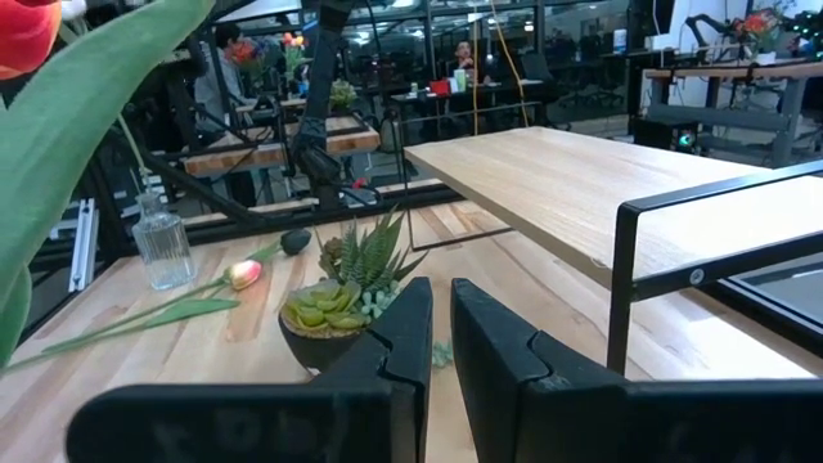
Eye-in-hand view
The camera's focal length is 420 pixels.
Operator: How long is the vase at pixel (158, 232) in reality?
Robot: 131 millimetres
